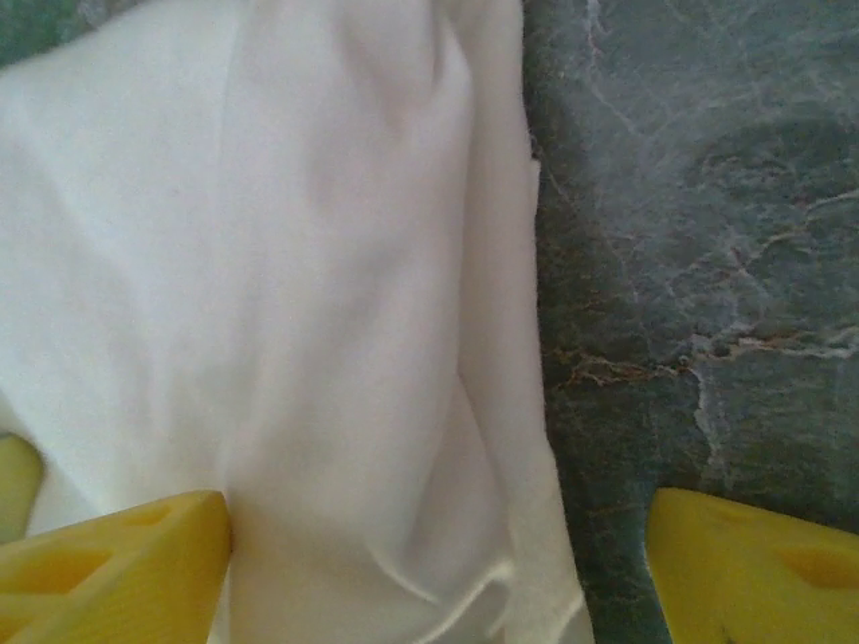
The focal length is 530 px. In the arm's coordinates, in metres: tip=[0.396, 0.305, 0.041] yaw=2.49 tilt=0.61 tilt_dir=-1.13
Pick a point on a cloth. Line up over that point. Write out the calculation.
Cloth: pixel (270, 200)
Where the gripper would land: (437, 514)
Gap right in the image: about -0.027 m
Gap up in the image: about 0.055 m
Image right, in the arm's axes = (cos(yaw), sin(yaw)) = (cos(2.49), sin(2.49)) = (-0.795, 0.606)
Image up, in the arm's axes = (-sin(yaw), cos(yaw)) = (-0.606, -0.795)
Move = gap right * image right + gap up * image up = -0.027 * (-0.795, 0.606) + 0.055 * (-0.606, -0.795) = (-0.012, -0.060) m
Target = tip + move = (0.396, 0.305) + (-0.012, -0.060) = (0.384, 0.245) m
Distance to move = sqrt((-0.012)^2 + (-0.060)^2) = 0.061 m
Already lined up (within 0.02 m)? 0.061 >= 0.02, so no
